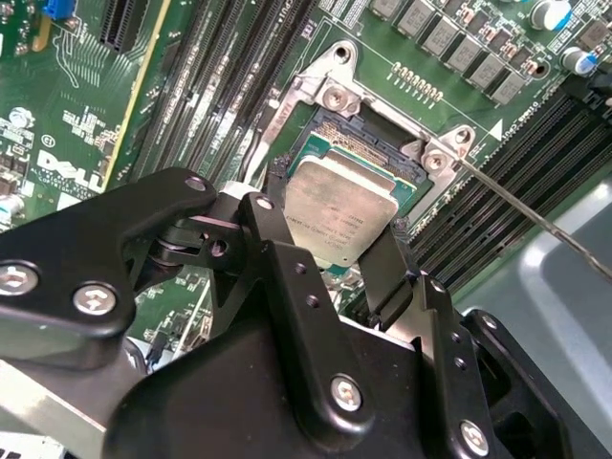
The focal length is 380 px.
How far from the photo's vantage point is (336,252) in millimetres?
158

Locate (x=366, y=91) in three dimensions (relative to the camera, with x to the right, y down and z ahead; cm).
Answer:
(2.2, -4.9, 13.7)

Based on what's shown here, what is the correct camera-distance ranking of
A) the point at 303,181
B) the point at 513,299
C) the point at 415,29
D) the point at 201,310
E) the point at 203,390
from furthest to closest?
the point at 201,310
the point at 513,299
the point at 303,181
the point at 415,29
the point at 203,390

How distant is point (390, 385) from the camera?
0.258 ft

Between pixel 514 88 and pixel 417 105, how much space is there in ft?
0.11

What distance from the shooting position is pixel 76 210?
0.264 ft

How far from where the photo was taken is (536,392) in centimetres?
9.4

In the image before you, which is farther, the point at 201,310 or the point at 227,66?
the point at 201,310

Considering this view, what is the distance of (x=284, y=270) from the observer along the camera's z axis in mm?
84

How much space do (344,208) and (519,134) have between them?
74 millimetres

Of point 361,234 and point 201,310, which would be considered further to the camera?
point 201,310

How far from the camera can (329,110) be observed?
137 mm

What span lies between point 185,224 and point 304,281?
3.9 centimetres

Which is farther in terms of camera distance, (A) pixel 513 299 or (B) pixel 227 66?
(A) pixel 513 299

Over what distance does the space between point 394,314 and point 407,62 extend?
0.09 m

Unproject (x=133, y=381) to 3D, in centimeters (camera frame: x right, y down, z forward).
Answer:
(-2.8, 2.5, 6.2)

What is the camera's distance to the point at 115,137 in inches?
5.86

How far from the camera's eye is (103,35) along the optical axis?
0.390 feet

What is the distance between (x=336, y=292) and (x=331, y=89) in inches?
4.05

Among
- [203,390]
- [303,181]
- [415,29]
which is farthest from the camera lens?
[303,181]

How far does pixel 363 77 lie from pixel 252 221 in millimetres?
69

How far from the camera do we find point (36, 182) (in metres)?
0.16

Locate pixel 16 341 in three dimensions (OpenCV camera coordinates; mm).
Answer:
(-42, 17, 55)
